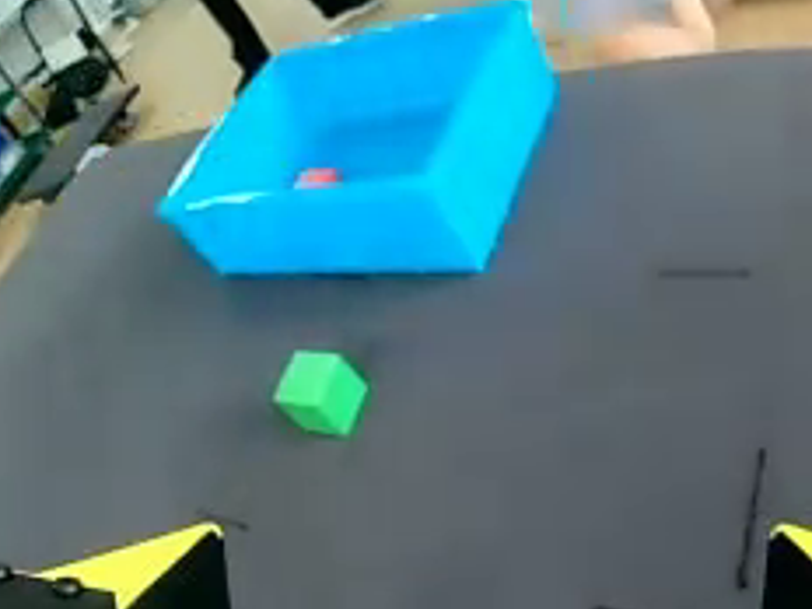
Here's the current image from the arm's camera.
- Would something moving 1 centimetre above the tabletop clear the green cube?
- no
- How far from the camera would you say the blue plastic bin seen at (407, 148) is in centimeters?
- 51 centimetres
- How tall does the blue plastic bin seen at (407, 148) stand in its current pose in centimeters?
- 7 centimetres
